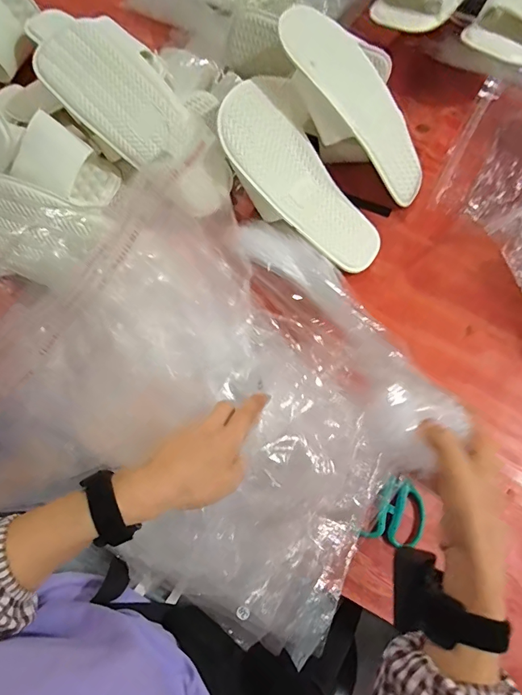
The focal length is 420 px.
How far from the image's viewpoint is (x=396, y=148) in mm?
630

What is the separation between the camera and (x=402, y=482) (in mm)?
486

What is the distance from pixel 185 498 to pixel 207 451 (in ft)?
0.147

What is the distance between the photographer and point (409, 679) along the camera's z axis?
266 millimetres

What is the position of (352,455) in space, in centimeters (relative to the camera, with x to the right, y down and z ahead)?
(10.6, 13.2, 47.7)

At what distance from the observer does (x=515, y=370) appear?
0.563m

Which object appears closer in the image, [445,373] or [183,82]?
[445,373]

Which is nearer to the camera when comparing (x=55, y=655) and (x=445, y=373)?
(x=55, y=655)

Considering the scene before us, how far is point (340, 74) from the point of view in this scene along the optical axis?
57.8 cm

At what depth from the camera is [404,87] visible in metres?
0.718

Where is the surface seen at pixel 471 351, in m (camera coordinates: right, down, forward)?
(0.282, 0.014, 0.579)

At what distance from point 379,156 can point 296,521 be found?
1.606ft

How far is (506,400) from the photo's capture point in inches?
21.61

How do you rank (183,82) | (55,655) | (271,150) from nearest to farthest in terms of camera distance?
(55,655) → (271,150) → (183,82)

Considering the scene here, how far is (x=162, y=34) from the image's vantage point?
0.782 m

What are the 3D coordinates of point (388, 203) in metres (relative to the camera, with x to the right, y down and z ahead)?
(0.185, -0.199, 0.660)

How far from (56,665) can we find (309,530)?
28.2cm

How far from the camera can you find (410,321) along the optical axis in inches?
23.45

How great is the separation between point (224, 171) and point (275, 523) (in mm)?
473

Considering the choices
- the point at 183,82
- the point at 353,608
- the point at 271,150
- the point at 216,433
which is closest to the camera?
the point at 216,433

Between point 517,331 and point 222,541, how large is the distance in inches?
18.74

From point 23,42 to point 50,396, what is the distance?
58.0 centimetres

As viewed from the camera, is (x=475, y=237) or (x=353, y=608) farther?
(x=475, y=237)
